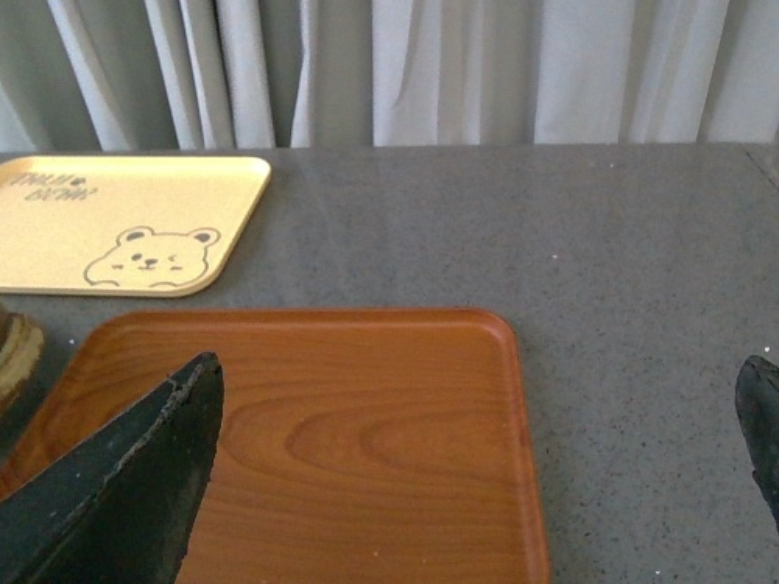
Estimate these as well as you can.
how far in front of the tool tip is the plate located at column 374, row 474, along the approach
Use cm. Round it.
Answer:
It's 16 centimeters.
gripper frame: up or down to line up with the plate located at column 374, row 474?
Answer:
You'd move down.
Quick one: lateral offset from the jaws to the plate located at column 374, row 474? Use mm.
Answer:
40 millimeters to the left, more or less.
